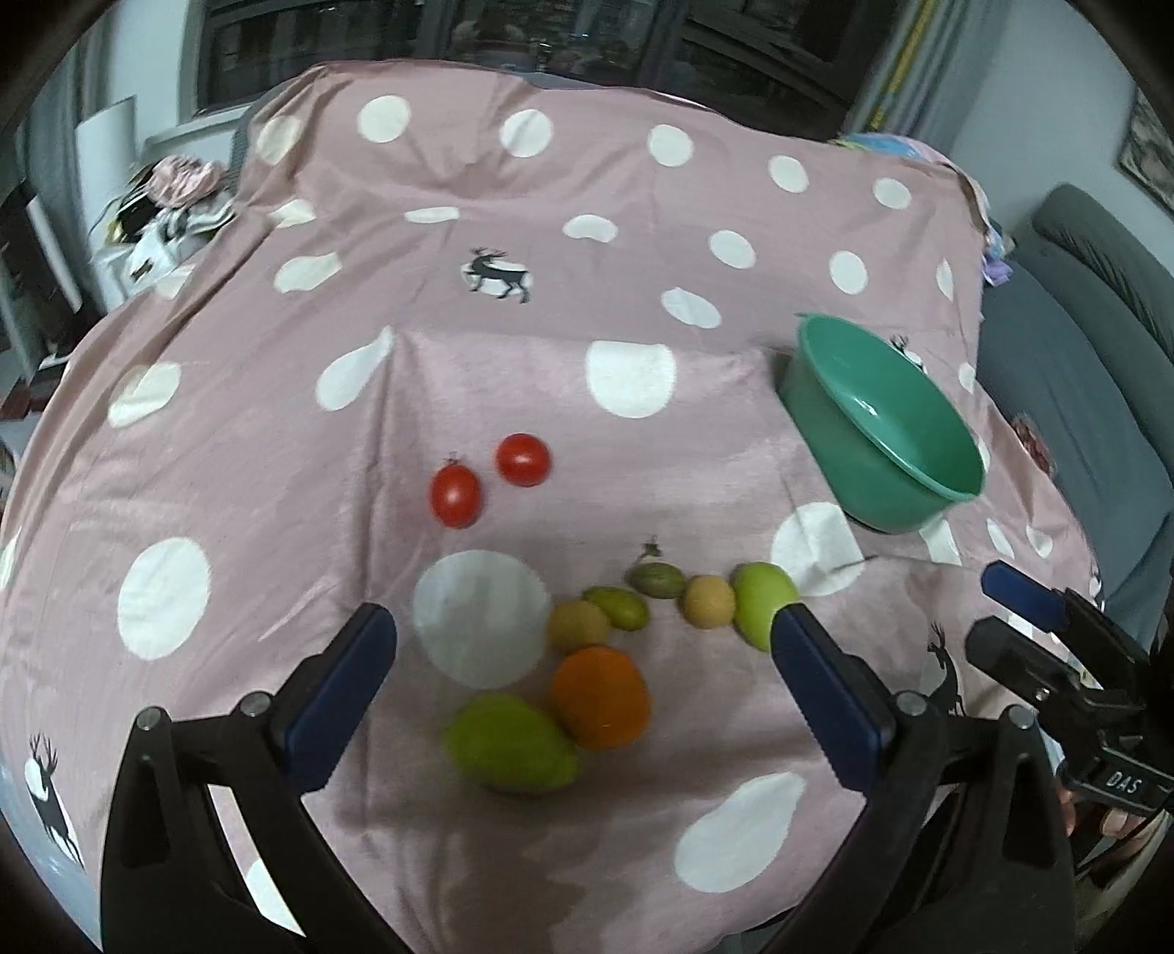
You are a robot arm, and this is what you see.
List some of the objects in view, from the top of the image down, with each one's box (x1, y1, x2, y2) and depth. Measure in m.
- green plastic bowl: [779, 315, 985, 534]; 0.391 m
- red cherry tomato: [496, 433, 552, 487]; 0.240 m
- red cherry tomato: [430, 461, 481, 529]; 0.212 m
- small green fruit: [732, 562, 801, 652]; 0.210 m
- small green fruit: [625, 562, 687, 600]; 0.220 m
- small brown fruit: [682, 575, 737, 629]; 0.210 m
- small green fruit: [583, 586, 649, 632]; 0.203 m
- orange fruit: [550, 646, 651, 750]; 0.154 m
- small green fruit: [444, 693, 579, 794]; 0.137 m

